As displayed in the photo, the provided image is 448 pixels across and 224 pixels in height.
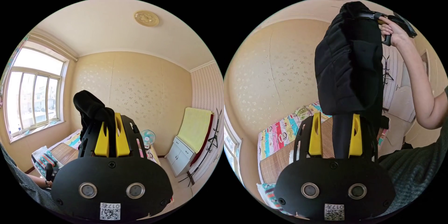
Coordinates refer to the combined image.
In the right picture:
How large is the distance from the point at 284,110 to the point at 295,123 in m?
0.437

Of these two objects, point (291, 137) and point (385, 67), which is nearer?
point (291, 137)

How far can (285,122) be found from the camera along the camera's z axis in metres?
1.011

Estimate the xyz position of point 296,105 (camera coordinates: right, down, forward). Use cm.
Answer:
(-86.1, -19.0, 123.3)

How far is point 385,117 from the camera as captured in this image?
872 mm

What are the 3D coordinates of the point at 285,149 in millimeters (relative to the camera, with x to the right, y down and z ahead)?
(-656, 439, 591)

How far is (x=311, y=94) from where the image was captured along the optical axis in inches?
55.14

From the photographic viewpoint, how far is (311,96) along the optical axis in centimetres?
141.6

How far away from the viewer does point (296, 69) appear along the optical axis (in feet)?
3.031

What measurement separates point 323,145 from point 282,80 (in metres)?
1.275

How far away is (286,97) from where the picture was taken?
1016 mm

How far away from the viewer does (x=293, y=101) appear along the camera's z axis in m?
1.157

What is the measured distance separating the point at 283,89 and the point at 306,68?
61.0 centimetres

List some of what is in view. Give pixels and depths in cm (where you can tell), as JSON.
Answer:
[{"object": "brown mat", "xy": [277, 161]}, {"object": "black pants", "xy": [350, 70]}, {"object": "bed", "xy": [282, 144], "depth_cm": 63.9}]

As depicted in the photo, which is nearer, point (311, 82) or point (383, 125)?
point (383, 125)

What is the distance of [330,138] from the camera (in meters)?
0.746

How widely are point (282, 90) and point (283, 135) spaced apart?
79.5 centimetres
